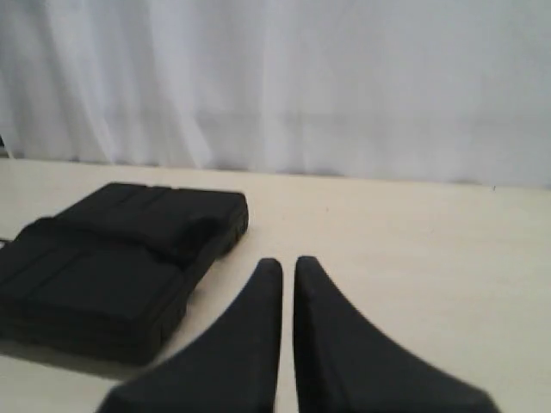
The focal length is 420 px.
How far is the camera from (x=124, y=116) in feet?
2.601

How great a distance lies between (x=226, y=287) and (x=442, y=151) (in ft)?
1.380

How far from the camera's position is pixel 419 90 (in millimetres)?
646

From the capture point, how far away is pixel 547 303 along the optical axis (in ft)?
1.396

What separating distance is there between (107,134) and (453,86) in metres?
0.617

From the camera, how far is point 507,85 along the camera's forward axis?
0.616m

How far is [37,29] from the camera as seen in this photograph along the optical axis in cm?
74.8

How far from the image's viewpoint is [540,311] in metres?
0.416

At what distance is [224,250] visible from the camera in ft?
1.750

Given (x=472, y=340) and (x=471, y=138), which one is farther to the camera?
(x=471, y=138)

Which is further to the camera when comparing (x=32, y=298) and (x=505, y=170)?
(x=505, y=170)

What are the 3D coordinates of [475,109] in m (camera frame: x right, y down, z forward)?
(0.301, -0.120, 0.640)

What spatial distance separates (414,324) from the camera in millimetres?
405

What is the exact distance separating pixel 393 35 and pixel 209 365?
2.092 feet

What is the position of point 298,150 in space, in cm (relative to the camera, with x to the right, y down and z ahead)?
(4.1, -7.0, 73.9)

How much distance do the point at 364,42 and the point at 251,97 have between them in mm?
201

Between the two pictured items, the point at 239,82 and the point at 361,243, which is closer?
the point at 361,243

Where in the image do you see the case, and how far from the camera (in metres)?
(104, 268), 0.404 metres
